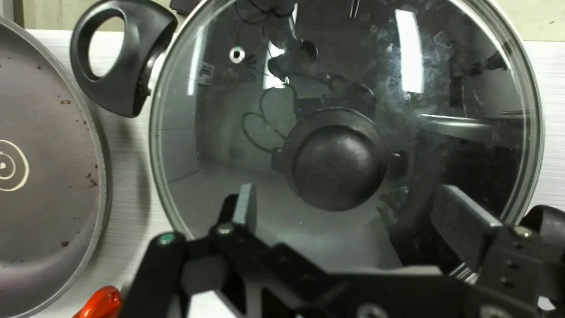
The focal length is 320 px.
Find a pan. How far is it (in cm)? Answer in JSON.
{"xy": [54, 149], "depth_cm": 35.6}
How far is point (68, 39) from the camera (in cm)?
34.1
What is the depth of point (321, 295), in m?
0.08
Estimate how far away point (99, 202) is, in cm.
29.7
